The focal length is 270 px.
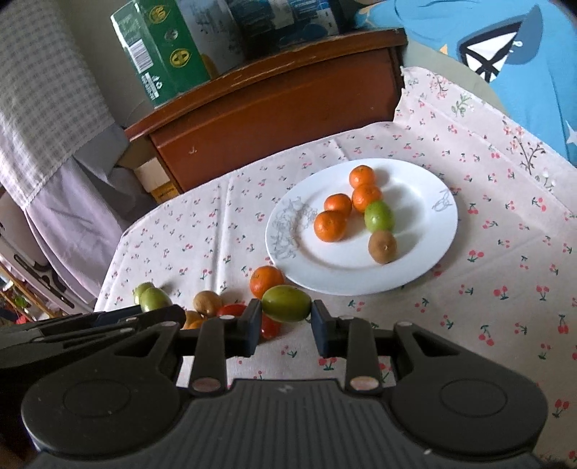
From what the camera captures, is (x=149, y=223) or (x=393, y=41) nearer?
(x=393, y=41)

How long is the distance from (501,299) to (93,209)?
28.88 inches

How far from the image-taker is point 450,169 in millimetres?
284

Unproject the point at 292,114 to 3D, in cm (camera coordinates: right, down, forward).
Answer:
(1.2, -20.5, 40.0)

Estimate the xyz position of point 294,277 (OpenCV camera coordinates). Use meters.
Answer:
(0.009, 0.031, 0.237)

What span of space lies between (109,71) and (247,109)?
59.8 cm

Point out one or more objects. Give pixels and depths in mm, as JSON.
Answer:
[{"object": "white plate", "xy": [425, 259], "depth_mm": 201}]

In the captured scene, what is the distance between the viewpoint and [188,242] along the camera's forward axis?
36.2 centimetres

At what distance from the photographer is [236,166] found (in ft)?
1.500

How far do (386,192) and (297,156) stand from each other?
0.597 feet

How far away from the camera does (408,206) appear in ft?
0.853

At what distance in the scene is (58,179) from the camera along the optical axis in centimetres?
44.9

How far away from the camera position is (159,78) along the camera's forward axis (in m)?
0.328

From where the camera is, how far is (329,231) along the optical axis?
250 millimetres

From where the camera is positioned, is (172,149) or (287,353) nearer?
(287,353)

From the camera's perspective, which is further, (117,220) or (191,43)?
(117,220)

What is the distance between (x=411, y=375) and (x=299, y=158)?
15.53 inches

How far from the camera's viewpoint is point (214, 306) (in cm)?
24.4
